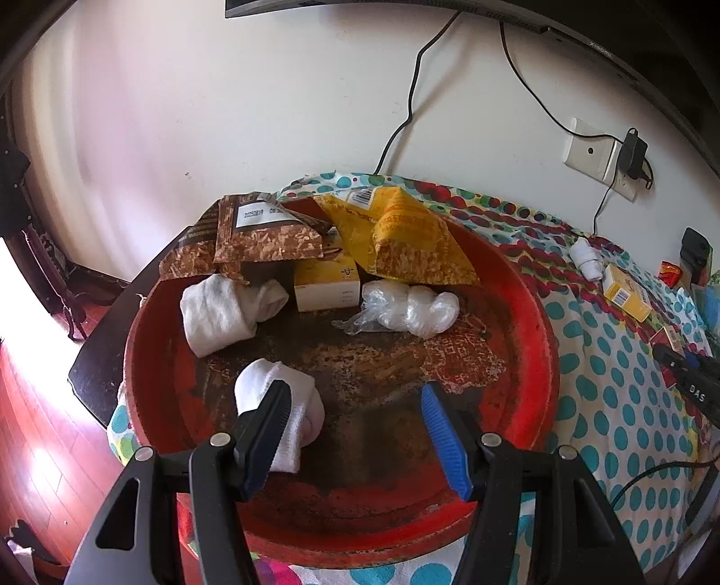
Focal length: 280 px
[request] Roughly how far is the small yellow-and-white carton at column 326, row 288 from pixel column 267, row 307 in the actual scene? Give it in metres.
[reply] 0.047
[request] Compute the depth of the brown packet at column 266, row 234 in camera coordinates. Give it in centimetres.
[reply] 15.2
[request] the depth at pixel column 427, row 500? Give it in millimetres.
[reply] 130
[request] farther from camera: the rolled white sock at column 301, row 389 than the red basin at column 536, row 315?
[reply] No.
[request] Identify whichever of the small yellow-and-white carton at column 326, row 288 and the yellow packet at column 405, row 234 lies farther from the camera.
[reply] small yellow-and-white carton
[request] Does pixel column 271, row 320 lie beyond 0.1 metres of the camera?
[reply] Yes.
